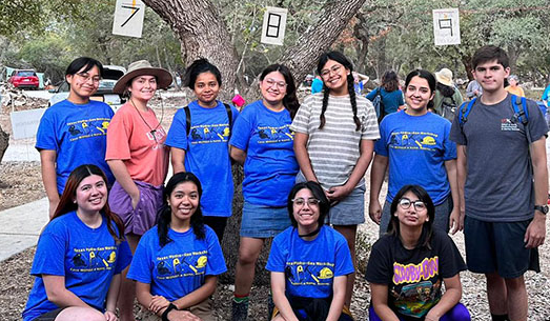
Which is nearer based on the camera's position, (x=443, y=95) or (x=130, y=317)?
(x=130, y=317)

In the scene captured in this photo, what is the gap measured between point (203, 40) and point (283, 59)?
66cm

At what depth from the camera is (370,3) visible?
22232 mm

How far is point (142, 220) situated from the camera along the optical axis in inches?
147

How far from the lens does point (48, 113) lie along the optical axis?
3776 millimetres

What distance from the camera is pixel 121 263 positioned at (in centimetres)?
345

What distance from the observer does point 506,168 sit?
3430 mm

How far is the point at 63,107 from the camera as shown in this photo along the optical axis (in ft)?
12.5

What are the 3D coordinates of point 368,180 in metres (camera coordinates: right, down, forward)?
(1.55, 0.33, 10.26)

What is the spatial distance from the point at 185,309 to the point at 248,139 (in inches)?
43.4

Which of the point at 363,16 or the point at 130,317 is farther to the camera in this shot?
the point at 363,16

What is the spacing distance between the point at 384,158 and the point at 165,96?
31.8m

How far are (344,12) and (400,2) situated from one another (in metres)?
18.8

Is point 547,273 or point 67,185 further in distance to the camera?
point 547,273

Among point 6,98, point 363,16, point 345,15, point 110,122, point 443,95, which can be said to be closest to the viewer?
point 110,122

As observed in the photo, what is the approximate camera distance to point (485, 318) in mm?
4464

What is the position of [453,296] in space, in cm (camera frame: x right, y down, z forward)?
(96, 73, 332)

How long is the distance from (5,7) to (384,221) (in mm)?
8334

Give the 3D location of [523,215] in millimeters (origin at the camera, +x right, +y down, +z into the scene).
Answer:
(1387, 306, 3447)

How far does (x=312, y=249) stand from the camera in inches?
135

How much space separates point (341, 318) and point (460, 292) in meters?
0.66

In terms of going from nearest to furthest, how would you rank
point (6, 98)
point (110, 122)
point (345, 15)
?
point (110, 122) < point (345, 15) < point (6, 98)

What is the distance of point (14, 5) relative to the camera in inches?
400
